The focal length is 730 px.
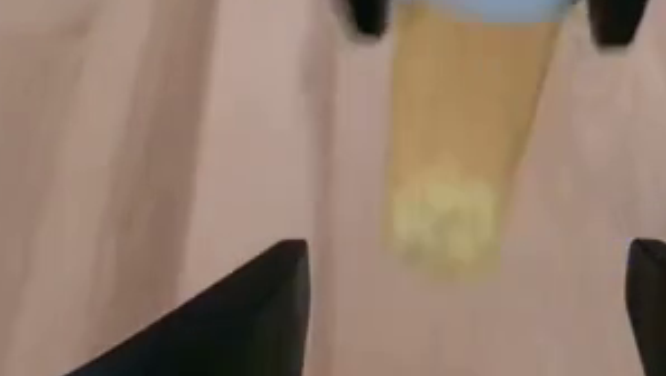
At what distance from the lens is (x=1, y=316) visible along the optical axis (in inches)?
8.85

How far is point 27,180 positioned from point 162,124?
0.154 ft

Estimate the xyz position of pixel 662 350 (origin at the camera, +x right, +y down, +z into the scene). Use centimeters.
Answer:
(4.3, 2.1, 9.2)

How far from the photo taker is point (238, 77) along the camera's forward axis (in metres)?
0.28

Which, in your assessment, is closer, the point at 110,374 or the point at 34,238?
the point at 110,374

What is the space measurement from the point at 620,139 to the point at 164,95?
174 mm

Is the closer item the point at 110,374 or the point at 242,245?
the point at 110,374

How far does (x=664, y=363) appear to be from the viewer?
9.1 centimetres

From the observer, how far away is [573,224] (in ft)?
0.83

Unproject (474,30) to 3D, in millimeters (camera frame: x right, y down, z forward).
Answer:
(17, -19, 83)

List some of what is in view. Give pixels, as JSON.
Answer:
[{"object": "small see-through yellow plastic bottle", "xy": [459, 119]}]

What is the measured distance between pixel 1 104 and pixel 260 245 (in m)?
0.11

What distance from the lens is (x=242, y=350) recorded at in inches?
2.98

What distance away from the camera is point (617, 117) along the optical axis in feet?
0.91

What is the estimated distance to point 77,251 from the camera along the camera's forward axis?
0.24 metres

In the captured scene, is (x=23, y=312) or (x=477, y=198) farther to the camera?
(x=23, y=312)

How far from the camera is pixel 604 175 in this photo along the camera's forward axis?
26.4 cm

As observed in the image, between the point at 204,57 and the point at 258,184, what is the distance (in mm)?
60
